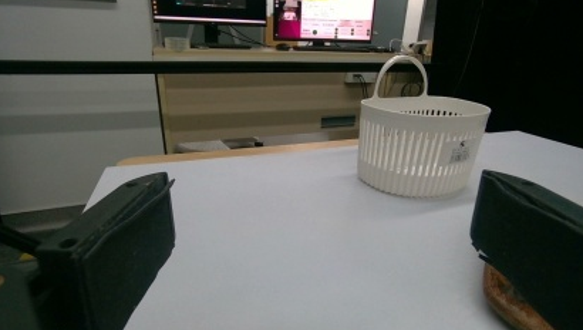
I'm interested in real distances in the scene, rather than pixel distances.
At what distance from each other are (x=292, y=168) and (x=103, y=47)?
3.678ft

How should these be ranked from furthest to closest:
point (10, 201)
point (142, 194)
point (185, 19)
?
point (185, 19)
point (10, 201)
point (142, 194)

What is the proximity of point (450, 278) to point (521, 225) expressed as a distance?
19.7cm

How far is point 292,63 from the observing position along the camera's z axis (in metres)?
1.17

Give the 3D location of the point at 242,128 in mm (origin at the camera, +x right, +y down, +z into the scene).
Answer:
(-244, -180, 1530)

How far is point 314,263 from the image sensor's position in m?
0.25

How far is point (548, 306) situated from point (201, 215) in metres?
0.29

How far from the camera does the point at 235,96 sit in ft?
4.76

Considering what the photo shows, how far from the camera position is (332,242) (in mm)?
282

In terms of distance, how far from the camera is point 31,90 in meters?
1.14

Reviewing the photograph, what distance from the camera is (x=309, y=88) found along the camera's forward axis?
5.134 feet

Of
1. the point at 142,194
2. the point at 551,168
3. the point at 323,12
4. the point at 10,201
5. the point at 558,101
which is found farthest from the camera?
the point at 323,12

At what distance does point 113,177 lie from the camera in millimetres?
394

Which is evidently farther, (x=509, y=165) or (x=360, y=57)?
(x=360, y=57)

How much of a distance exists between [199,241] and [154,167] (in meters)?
0.20

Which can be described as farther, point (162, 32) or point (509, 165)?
point (162, 32)

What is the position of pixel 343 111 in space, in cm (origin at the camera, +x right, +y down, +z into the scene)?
(28.3, -29.2, 169.3)

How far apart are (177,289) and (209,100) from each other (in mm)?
1290

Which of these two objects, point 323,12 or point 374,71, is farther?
point 323,12

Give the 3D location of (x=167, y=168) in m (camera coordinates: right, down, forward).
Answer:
(-0.174, 0.005, 0.429)

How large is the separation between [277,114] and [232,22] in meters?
0.58

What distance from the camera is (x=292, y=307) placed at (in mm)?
211

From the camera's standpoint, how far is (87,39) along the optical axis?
3.741 ft
